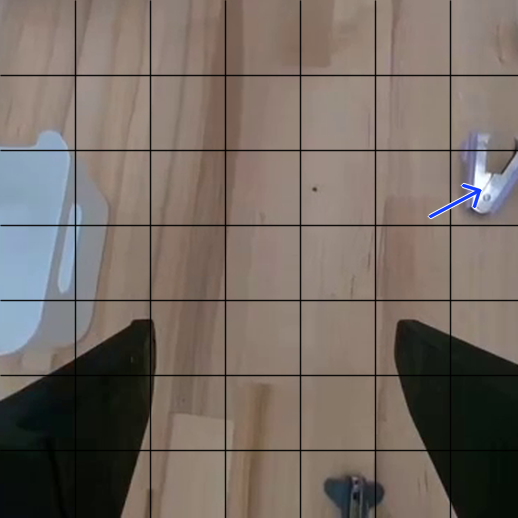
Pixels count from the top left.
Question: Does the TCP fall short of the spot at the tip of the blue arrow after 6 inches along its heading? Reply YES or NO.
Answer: YES.

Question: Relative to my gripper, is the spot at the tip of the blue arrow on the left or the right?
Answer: Right for the spot at the tip of the blue arrow.

